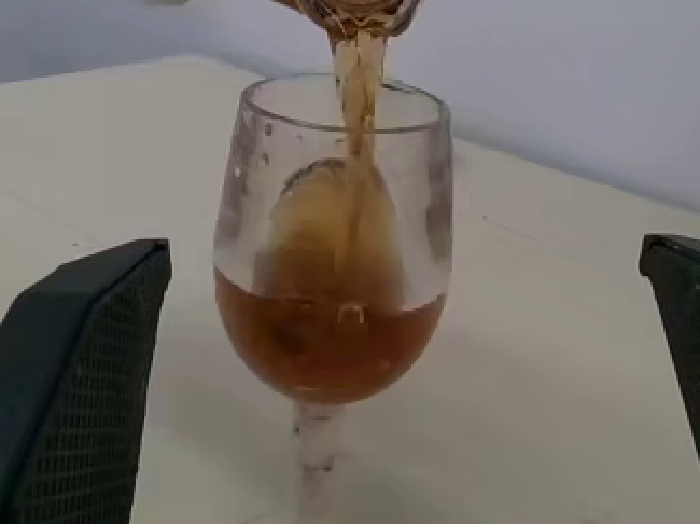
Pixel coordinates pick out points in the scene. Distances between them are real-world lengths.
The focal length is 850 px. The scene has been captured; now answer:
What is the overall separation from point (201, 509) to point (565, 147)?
496 millimetres

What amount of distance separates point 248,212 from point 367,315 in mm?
40

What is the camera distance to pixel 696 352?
0.09 metres

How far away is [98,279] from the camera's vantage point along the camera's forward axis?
0.274 ft

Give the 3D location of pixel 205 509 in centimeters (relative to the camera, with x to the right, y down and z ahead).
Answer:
(-5.2, 8.8, 31.2)

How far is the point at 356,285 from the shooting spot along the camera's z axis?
0.21 meters

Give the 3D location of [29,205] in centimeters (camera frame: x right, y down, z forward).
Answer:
(-20.2, -3.5, 52.8)

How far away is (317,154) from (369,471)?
0.563 ft

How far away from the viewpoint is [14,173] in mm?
570

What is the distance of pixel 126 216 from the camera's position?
0.53 m

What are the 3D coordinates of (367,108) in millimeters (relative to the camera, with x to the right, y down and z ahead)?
(5, -42, 233)

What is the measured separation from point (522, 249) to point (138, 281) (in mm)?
498

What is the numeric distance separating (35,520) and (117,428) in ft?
0.06

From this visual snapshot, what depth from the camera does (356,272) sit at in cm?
21.4

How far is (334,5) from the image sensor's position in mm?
238

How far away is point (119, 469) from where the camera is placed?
0.08 m

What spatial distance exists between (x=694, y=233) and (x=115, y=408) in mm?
607

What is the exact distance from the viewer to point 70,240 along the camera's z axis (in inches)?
19.46
